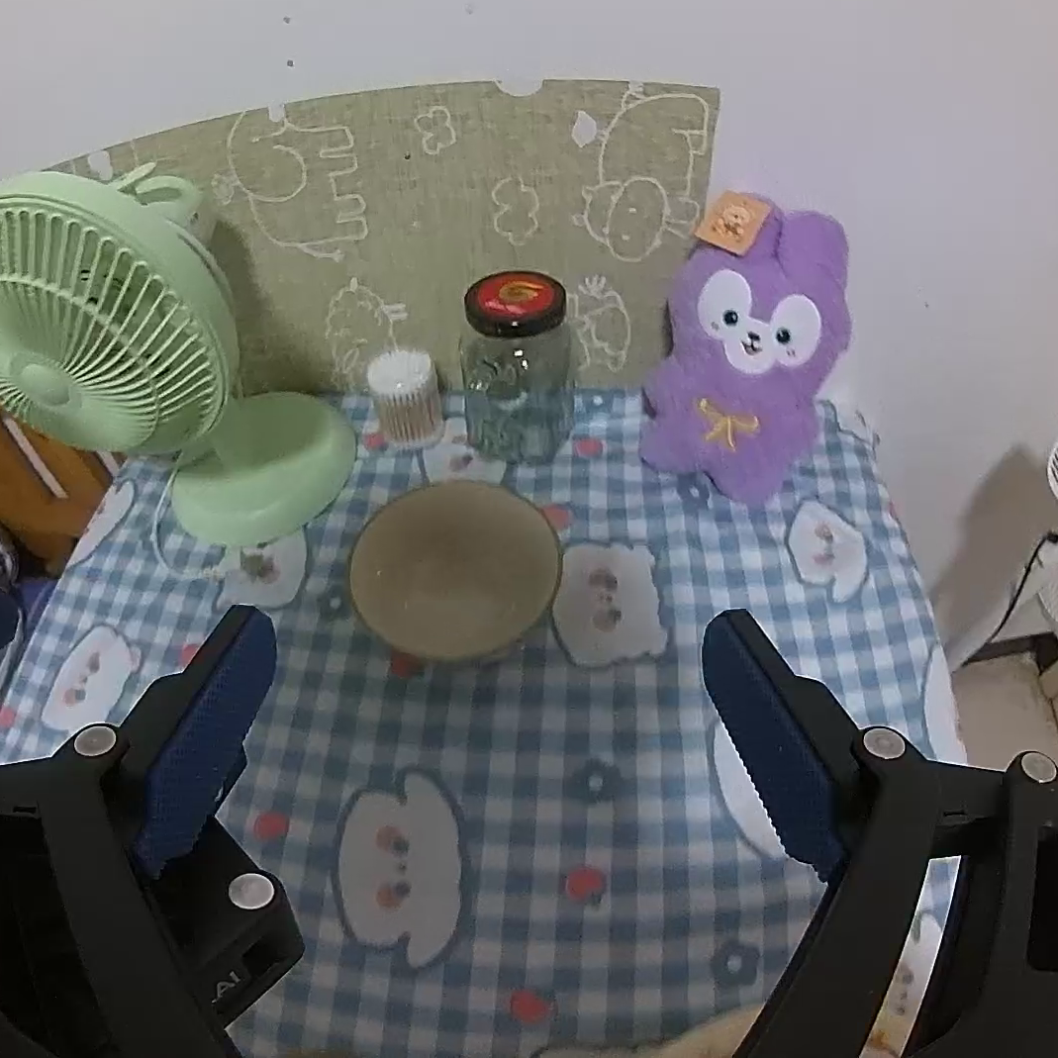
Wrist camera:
[request] From the middle of the image, which direction, right or left, should a sideways sweep go so that it reaches the border having never met the purple plush toy?
A) right
B) left
[reply] B) left
[request] If two balls were rolled at equal speed straight from the camera, one to the red-and-black lid and one to the green desk fan, which object would be hit later, the red-and-black lid or the green desk fan?
A) the red-and-black lid
B) the green desk fan
[reply] A) the red-and-black lid
[request] To swap the purple plush toy and the green desk fan, which way should someone at the camera slide the purple plush toy, left or right?
A) left
B) right
[reply] A) left
[request] Would the red-and-black lid need a longer hook than the green desk fan to pull it in to the camera?
A) yes
B) no
[reply] A) yes
[request] Should a gripper that must stay clear of the green desk fan avoid moving right from the red-and-black lid, as seen by the camera?
A) no
B) yes
[reply] A) no
